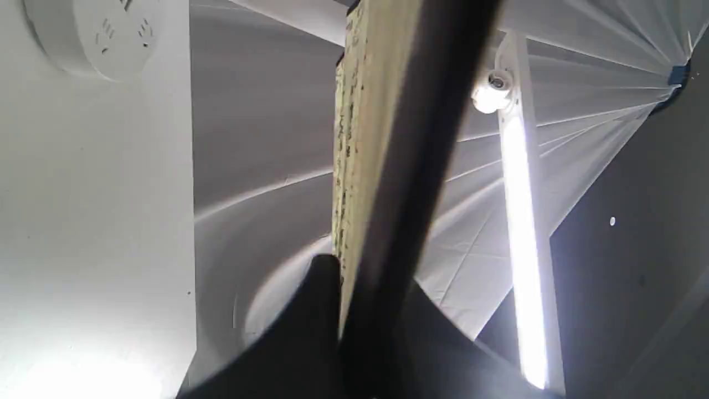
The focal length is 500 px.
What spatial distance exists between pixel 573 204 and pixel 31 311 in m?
1.62

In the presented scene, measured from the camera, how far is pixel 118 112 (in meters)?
0.45

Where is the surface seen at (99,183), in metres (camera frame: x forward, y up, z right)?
(0.442, -0.011, -0.220)

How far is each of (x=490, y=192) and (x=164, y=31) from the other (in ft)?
4.33

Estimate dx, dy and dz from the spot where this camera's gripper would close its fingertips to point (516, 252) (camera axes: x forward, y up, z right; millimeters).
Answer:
(196, -23, 105)

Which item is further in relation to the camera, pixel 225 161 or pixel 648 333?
pixel 648 333

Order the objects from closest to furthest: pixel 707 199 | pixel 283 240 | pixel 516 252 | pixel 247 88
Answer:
1. pixel 516 252
2. pixel 247 88
3. pixel 283 240
4. pixel 707 199

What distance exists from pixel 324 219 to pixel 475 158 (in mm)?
542

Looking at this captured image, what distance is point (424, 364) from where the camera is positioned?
0.229 ft

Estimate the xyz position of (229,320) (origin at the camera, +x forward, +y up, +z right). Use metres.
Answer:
(2.087, -0.626, -0.500)

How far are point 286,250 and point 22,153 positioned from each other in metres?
1.50

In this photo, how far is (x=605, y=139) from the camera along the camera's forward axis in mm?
1501

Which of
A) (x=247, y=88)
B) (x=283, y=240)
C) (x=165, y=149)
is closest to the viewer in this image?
(x=165, y=149)

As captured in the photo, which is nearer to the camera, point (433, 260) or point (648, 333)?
point (433, 260)

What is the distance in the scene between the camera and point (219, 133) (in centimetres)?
149.7

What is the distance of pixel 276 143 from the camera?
152.1 cm

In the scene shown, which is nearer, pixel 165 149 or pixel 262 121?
pixel 165 149

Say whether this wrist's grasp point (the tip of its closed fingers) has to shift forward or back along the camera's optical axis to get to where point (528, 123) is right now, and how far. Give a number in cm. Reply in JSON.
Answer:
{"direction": "forward", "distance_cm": 21.3}

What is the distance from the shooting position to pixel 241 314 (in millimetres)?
2055

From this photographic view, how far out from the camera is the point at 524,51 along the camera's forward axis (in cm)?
35.8

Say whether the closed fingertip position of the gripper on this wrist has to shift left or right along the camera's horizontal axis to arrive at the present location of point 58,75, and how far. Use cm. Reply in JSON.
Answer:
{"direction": "left", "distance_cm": 20.6}

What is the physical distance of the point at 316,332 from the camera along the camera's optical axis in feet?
0.26

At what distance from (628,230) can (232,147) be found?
3.14 metres

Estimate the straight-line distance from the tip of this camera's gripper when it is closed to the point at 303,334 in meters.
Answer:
0.04

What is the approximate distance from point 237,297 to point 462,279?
0.89 metres

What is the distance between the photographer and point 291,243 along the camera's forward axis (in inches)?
70.01

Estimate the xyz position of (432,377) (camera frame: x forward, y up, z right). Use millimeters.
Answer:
(66, -27, 11)
